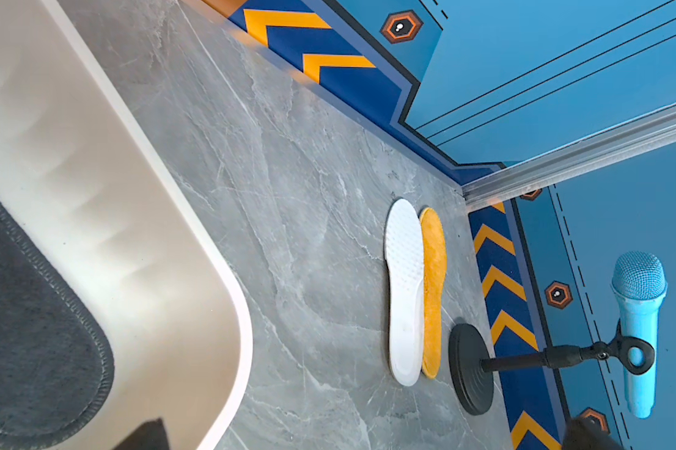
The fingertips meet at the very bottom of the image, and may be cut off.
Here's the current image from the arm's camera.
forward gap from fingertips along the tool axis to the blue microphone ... 27.2 cm.
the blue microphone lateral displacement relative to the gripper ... Right: 27.0 cm.
